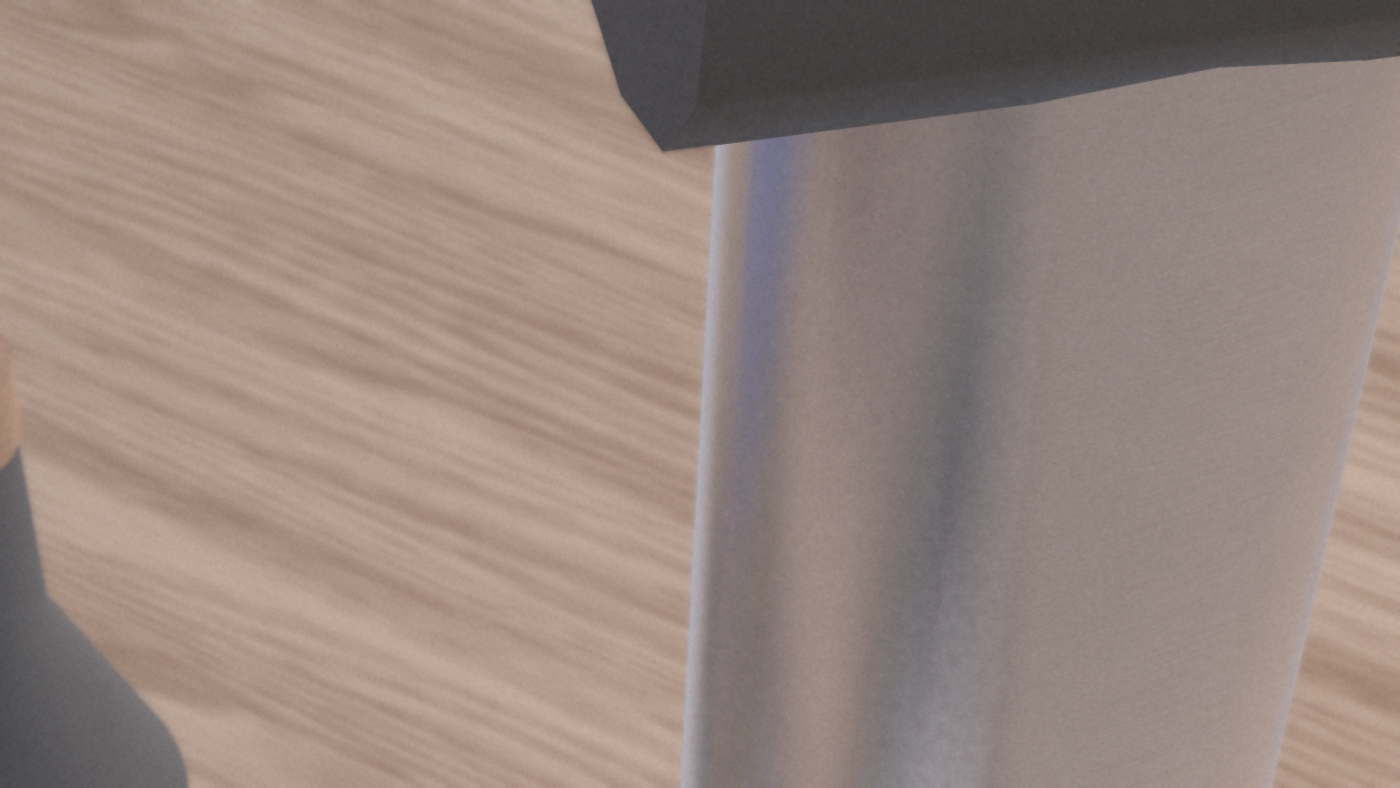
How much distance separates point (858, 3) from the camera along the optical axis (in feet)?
1.158

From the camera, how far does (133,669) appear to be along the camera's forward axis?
2.061m

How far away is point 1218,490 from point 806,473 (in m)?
0.040

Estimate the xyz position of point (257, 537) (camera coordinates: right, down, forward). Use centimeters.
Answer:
(-21.0, 6.8, 212.3)

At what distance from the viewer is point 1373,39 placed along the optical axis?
14.94 inches

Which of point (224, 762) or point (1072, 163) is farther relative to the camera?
point (224, 762)

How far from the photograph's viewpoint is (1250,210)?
39.9 cm

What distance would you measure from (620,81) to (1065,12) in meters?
0.052

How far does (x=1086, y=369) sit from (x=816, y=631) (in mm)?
55

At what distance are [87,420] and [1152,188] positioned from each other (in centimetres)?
181.9

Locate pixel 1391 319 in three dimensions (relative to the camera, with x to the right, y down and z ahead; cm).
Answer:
(34.7, -3.7, 224.5)

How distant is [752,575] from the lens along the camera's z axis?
46.0 centimetres

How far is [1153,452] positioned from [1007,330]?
0.023 m

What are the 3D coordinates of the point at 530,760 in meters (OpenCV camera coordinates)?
(-0.077, 0.166, 2.024)

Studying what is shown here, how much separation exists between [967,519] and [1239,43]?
74 mm

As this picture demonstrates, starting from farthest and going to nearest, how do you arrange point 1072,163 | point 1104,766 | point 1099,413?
point 1104,766 > point 1099,413 > point 1072,163

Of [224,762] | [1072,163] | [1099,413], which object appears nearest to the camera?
[1072,163]

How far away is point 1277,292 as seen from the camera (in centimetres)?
41.0

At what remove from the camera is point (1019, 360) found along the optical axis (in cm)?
41.0

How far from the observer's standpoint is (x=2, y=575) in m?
0.791

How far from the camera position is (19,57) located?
237.8cm

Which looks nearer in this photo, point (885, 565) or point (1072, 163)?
point (1072, 163)
